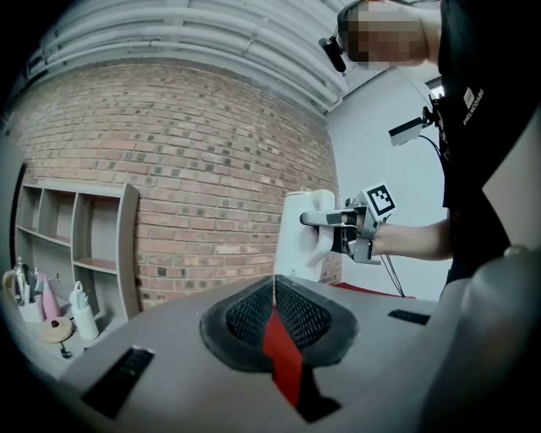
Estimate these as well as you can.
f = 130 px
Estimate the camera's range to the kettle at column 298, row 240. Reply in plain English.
As far as I can tell, the kettle at column 298, row 240 is 30.0 cm from the camera.

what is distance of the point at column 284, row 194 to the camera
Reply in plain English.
From the viewpoint of this photo, the point at column 284, row 194 is 82.1 cm away.

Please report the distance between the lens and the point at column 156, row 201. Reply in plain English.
The point at column 156, row 201 sits 46.4 cm from the camera.

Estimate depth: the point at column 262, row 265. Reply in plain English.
Looking through the camera, the point at column 262, row 265 is about 68.4 cm away.

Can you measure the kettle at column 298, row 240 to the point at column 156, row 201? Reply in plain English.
From the kettle at column 298, row 240 to the point at column 156, row 201 it is 61.9 cm.

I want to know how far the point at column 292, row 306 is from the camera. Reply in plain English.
As far as I can tell, the point at column 292, row 306 is 8.3 cm from the camera.

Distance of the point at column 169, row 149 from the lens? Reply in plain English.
The z-distance from the camera to the point at column 169, row 149 is 50.3 cm.

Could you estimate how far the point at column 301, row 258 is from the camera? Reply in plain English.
The distance from the camera to the point at column 301, row 258 is 28.8 cm.

